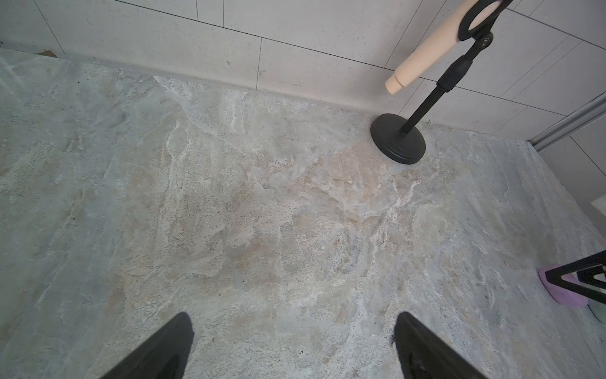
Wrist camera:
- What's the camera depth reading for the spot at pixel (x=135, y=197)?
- about 0.251 m
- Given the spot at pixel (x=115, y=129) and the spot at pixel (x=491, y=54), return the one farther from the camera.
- the spot at pixel (x=491, y=54)
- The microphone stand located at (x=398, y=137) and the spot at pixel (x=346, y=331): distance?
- about 0.335 m
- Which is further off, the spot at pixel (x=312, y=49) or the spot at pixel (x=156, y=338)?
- the spot at pixel (x=312, y=49)
